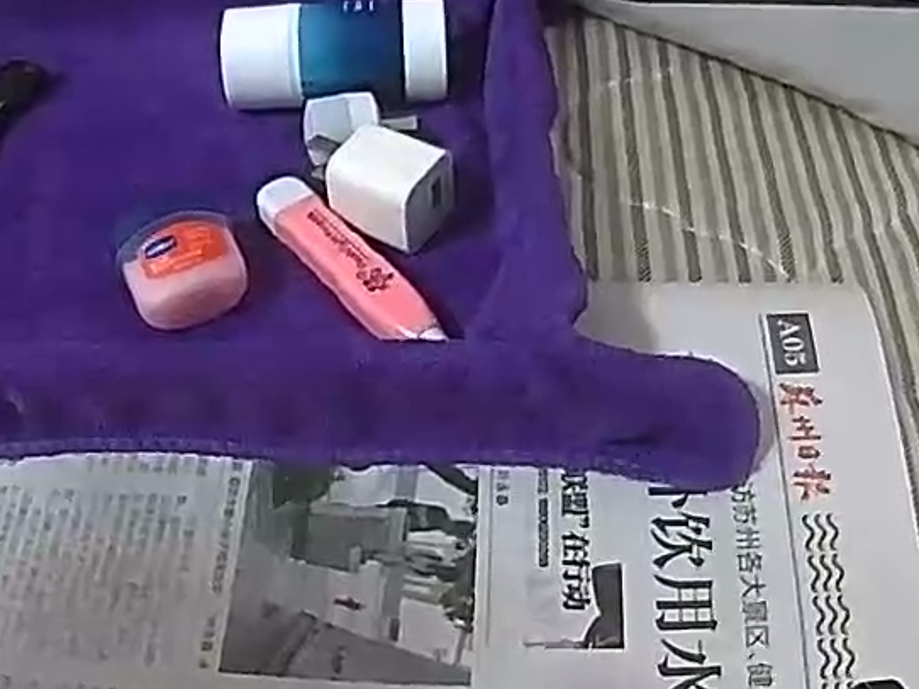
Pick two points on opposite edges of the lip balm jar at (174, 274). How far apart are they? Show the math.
True size ~ 3.4 cm
Edges: (129, 294), (240, 247)
Apparent size = sqrt((240 - 129)**2 + (294 - 247)**2) = 121 px
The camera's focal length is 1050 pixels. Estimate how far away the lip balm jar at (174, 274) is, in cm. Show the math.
Distance from the camera = focal length * true size / apparent size = 1050 * 3.4 / 121 = 29.5 cm
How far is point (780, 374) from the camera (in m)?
0.27
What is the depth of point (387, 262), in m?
0.29
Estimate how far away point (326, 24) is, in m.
0.33
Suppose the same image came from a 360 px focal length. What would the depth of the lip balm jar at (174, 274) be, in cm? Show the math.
Distance from the camera = focal length * true size / apparent size = 360 * 3.4 / 121 = 10.1 cm
